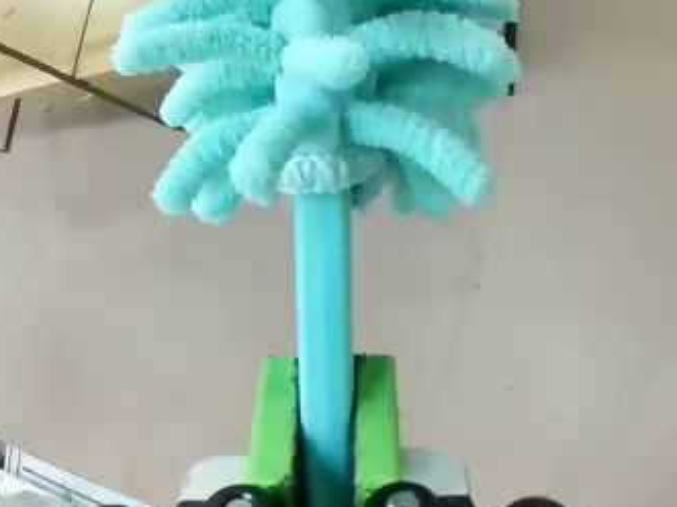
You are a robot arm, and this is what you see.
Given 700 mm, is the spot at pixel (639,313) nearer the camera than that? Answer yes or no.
yes
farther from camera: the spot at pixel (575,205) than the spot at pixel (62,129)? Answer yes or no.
no
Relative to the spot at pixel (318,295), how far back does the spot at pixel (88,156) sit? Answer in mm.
813
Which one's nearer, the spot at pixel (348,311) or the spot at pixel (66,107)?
spot at pixel (348,311)
